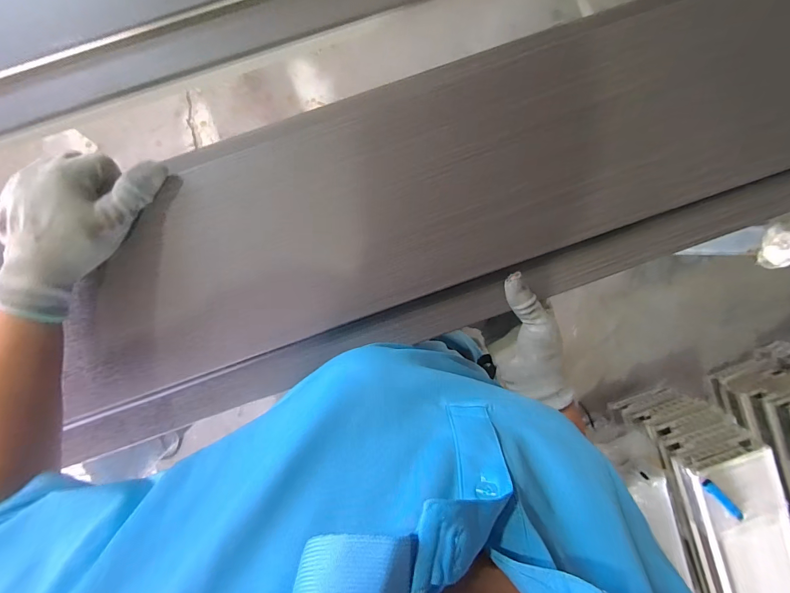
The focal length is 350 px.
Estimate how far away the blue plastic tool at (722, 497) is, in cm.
93.5
